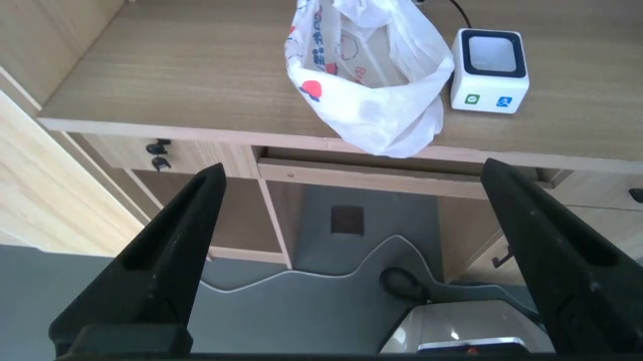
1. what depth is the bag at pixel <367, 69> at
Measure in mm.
around 545 millimeters
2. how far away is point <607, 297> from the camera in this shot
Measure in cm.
around 7.2 centimeters
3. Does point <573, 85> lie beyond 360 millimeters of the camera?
yes
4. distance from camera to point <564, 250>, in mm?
around 85 millimeters
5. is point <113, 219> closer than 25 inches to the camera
no
